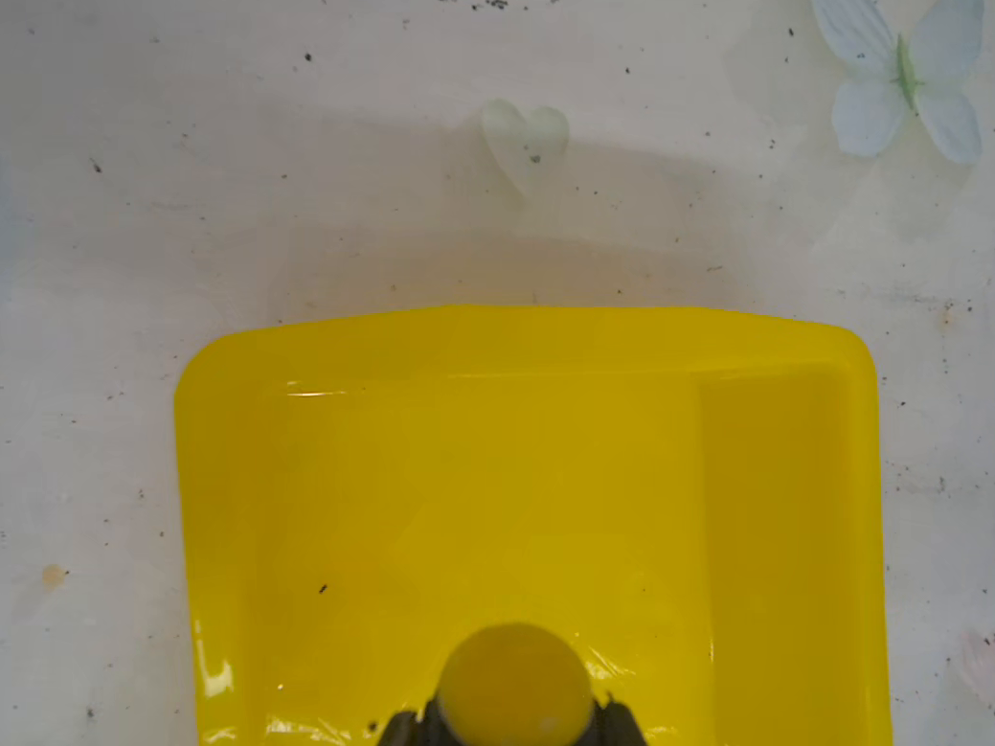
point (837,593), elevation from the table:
68mm
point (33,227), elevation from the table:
0mm
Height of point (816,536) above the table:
62mm
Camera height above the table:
217mm
